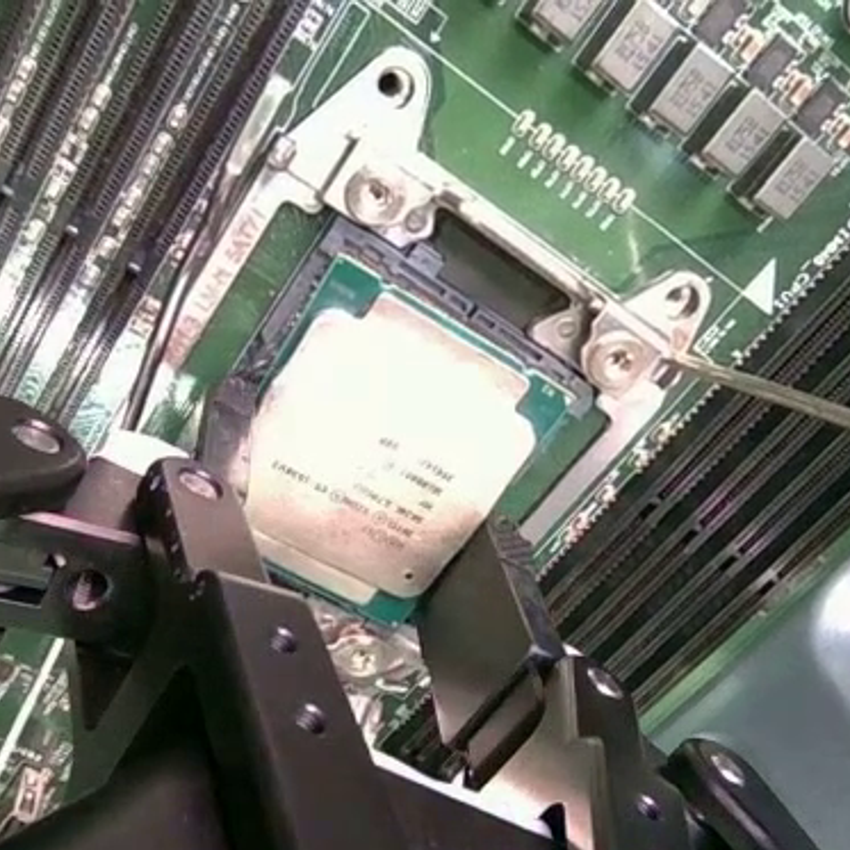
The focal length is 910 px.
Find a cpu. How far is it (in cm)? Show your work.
Pixel: (397, 456)
Edge pixels: (312, 564), (454, 333)
Apparent span = √((454 − 312)² + (564 − 333)²) = 271 px
True span ≈ 4.6 cm
Distance from the camera = focal length × true span / apparent span = 910 × 4.6 / 271 = 15.4 cm
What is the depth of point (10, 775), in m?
0.19
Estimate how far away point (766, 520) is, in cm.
16.1
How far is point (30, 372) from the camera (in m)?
0.14
